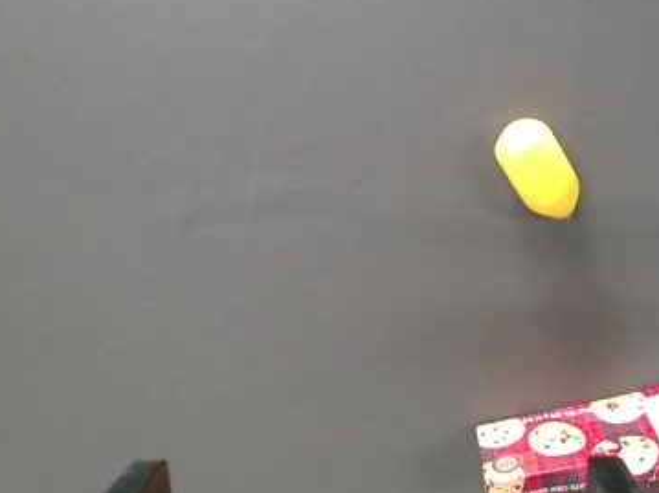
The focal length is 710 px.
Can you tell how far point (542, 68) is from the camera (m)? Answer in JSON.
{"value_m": 0.539}
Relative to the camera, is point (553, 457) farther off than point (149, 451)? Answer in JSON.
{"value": false}
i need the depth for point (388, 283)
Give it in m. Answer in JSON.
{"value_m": 0.602}
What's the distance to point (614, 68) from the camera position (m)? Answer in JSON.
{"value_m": 0.533}
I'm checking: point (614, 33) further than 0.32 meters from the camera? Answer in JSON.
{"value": true}
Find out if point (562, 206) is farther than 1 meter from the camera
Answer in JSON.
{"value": false}
